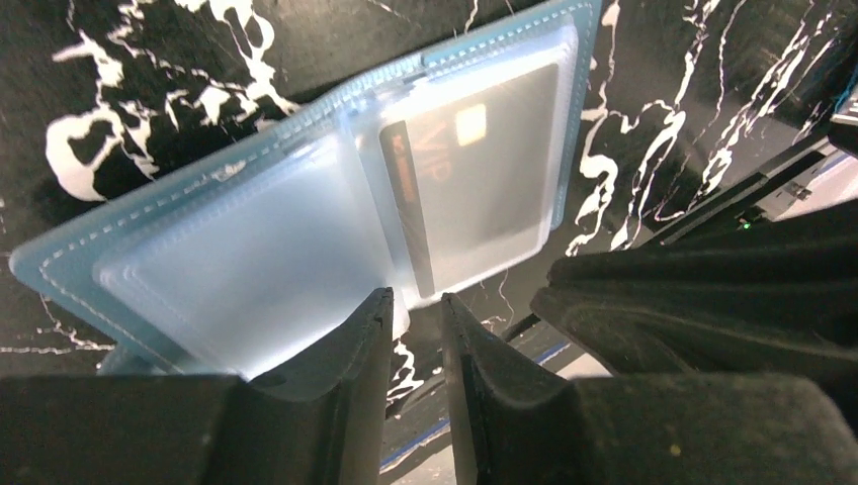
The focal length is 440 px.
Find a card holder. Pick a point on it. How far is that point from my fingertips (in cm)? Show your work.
Where the fingertips would meet: pixel (414, 298), depth: about 14.9 cm
Card holder: pixel (398, 191), depth: about 12.7 cm
Ahead = object depth - fingertip depth = 12.7 - 14.9 = -2.2 cm
Right of the fingertips: about -0.4 cm
Down from the fingertips: about -3.4 cm
Distance = sqrt(ahead^2 + right^2 + down^2) = sqrt((-2.2)^2 + (-0.4)^2 + (-3.4)^2) = 4.1 cm
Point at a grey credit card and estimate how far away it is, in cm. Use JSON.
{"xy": [465, 151], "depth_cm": 12.8}
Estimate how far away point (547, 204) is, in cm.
16.9
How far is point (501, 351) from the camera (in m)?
0.091
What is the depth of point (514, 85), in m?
0.120
